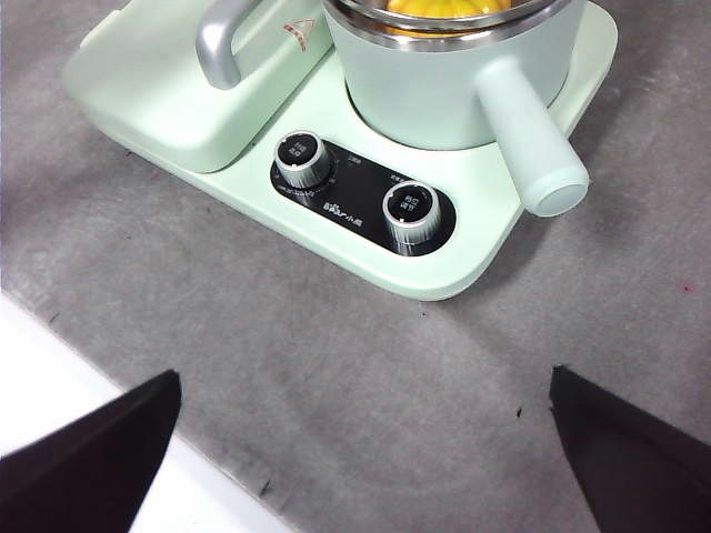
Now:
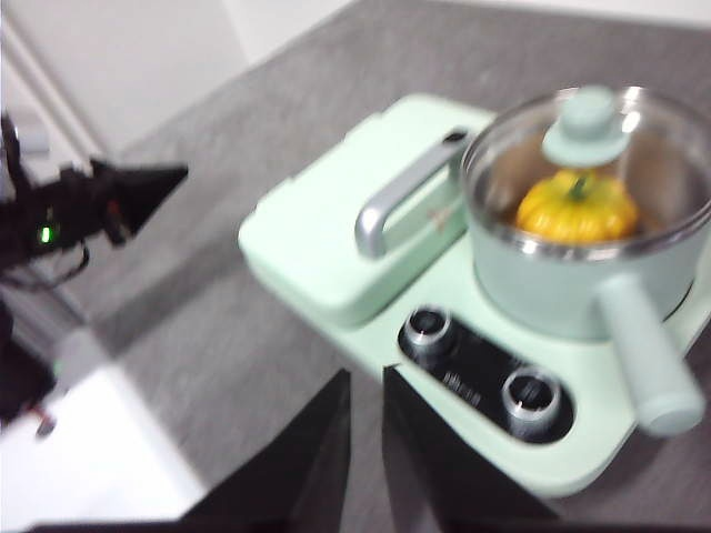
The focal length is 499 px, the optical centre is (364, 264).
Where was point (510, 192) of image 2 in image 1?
out of view
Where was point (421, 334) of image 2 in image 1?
[293, 167]
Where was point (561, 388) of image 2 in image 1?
[440, 195]
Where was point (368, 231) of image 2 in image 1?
[213, 50]
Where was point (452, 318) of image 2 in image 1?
[325, 142]
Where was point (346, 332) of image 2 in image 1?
[212, 176]
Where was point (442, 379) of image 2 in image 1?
[321, 211]
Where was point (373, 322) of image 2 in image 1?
[239, 164]
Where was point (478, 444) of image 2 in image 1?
[363, 265]
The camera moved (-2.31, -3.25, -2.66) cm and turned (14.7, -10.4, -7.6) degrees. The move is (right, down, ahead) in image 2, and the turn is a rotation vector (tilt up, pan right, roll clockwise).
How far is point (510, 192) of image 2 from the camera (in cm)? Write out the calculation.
Match in image 1: out of view, so can't triangulate
Depth ≈ 38.5 cm
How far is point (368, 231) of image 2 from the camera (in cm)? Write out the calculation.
Match in image 1: (213, 50)
Lens distortion: small
Without the rotation = (213, 50) rotated by (-14.7, 10.4, 7.6) degrees = (333, 183)
Shift in y = 183 − 231 = -48 px
Pixels from centre = 183 − 264 = -81 px
Depth = (focal length × move down − pixels from centre × move ahead) ÷ shift = (499 × (-3.25) − (-81) × (-2.66)) ÷ (-48) = (-1621.75 − 215.46) ÷ (-48) = -1837.21 ÷ (-48) = 38.3 cm
